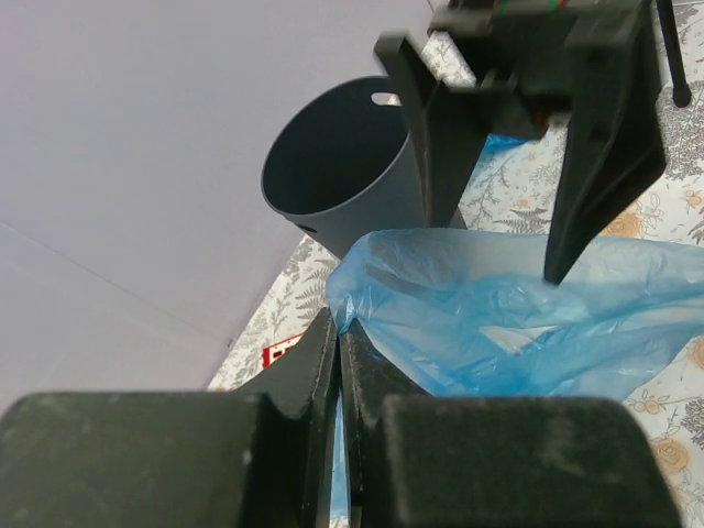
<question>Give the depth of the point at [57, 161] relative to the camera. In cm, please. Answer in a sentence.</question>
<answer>The camera is 51.3 cm from the point at [57, 161].</answer>
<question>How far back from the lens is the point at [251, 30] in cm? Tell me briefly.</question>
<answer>Roughly 64.1 cm.</answer>
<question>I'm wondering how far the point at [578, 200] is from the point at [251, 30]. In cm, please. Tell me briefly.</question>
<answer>Around 60.5 cm.</answer>
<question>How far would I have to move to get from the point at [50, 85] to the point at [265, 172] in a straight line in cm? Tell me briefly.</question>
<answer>~26.6 cm</answer>
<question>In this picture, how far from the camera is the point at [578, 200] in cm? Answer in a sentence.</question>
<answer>Its depth is about 19.2 cm.</answer>
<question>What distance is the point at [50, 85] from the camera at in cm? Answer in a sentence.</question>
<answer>The depth is 48.9 cm.</answer>
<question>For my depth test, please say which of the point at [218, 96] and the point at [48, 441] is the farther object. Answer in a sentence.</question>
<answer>The point at [218, 96], it's more distant.</answer>
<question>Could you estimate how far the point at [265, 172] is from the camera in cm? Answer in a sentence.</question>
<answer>It's 50.3 cm away.</answer>
